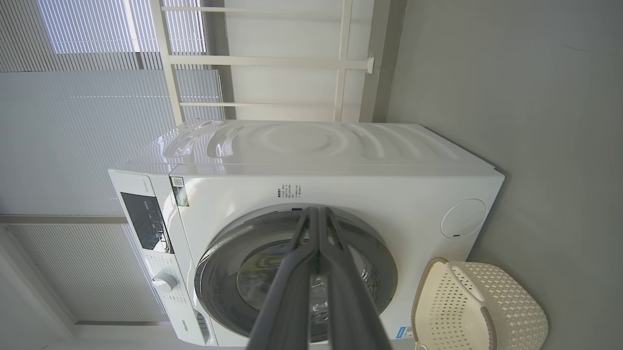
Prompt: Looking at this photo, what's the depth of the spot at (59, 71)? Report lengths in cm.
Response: 104.6

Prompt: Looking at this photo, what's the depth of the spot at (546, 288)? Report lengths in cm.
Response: 41.0

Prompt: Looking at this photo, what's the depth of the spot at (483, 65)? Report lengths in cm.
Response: 56.1

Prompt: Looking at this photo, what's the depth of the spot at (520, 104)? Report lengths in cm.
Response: 46.4

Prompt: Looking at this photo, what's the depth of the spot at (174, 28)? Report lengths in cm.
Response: 99.3

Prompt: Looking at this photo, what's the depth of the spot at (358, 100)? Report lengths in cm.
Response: 116.2

